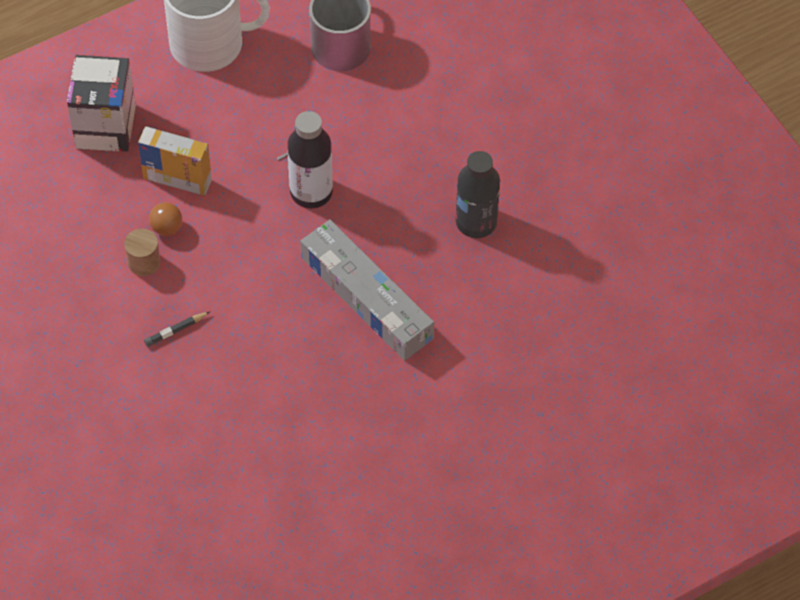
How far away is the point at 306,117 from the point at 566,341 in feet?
1.31

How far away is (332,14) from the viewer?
10.261ft

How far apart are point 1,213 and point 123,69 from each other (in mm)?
226

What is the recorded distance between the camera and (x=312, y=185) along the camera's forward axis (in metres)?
2.96

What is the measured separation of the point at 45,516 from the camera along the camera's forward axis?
9.168 ft

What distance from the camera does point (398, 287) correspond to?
9.530 ft

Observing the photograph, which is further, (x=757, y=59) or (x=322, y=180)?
(x=757, y=59)

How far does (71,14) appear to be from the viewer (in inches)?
158.88

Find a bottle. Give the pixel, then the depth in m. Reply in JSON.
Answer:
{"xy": [310, 162], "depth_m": 2.922}

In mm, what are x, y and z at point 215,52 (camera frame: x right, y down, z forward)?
(-227, -304, 3081)

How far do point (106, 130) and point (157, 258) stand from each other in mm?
181

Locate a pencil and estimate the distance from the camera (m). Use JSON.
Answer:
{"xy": [173, 329], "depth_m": 2.908}

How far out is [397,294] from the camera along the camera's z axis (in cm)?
290.0

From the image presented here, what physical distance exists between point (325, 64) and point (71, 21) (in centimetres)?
103.0

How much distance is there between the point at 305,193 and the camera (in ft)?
9.78

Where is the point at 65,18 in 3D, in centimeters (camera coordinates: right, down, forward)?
(-53.8, -45.3, 403.1)

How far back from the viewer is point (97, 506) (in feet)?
9.19

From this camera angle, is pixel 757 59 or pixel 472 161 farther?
pixel 757 59

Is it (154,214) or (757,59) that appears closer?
(154,214)
